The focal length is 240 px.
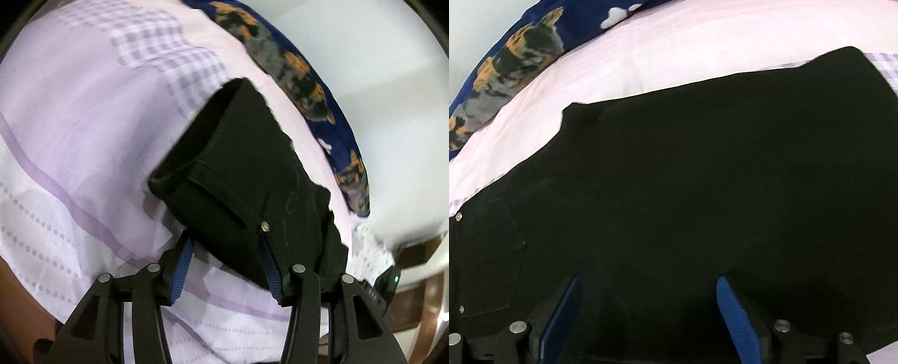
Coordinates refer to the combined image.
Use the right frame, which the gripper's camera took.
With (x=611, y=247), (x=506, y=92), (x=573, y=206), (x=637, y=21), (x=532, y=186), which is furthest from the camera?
(x=506, y=92)

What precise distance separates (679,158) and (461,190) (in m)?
0.421

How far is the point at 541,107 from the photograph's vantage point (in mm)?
299

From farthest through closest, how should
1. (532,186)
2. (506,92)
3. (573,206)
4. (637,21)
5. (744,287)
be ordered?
(506,92), (637,21), (532,186), (573,206), (744,287)

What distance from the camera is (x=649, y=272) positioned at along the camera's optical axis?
129mm

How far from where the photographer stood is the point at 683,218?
137 mm

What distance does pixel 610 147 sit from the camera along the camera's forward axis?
17.5cm

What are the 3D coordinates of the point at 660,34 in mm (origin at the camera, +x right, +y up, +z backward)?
(-10, 191, -271)

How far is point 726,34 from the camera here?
22.7cm

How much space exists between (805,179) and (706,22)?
238 mm

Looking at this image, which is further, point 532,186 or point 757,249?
point 532,186

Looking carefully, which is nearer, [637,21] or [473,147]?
[637,21]

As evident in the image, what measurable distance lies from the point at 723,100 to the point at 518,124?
1.010ft

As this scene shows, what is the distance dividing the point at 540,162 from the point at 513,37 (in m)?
0.299

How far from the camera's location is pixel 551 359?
55 millimetres

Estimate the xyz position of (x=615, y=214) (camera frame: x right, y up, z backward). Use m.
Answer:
(-0.039, -0.021, -0.156)

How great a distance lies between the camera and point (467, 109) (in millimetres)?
355

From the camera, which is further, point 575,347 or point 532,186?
point 532,186

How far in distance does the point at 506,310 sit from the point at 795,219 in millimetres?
230

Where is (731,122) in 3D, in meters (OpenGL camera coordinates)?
(0.038, 0.039, -0.152)

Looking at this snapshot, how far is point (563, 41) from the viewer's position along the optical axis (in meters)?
0.325

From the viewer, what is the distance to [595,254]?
148mm

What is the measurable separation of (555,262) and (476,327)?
0.140m
